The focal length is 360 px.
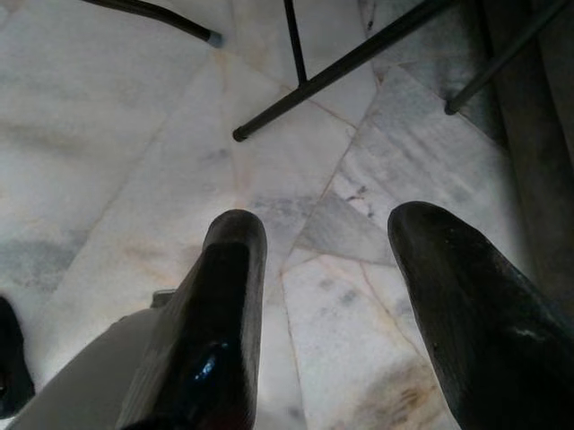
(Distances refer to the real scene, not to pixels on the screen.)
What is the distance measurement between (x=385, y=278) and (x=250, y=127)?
14.60 inches

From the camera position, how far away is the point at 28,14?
2.111 feet

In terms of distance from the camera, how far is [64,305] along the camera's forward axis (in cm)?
60.4

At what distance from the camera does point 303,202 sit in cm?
67.2

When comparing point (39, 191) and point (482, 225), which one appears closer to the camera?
point (39, 191)

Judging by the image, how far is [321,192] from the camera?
0.678 m

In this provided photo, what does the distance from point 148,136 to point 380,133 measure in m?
0.435

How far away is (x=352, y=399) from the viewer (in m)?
0.654

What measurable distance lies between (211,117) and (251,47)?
0.157 metres

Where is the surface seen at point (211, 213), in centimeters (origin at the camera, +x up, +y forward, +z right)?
(-0.3, 64.8, -13.6)

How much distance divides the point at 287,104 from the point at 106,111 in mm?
337

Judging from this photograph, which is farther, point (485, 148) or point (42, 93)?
point (485, 148)

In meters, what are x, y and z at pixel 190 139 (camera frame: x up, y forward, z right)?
(0.132, 0.654, -0.175)

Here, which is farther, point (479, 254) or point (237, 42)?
point (237, 42)

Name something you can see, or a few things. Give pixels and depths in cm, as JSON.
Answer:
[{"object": "pale floor tiles", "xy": [135, 134], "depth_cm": 64.2}]

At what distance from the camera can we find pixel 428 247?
0.077 meters

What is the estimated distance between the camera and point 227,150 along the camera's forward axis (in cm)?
66.0

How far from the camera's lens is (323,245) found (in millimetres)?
671
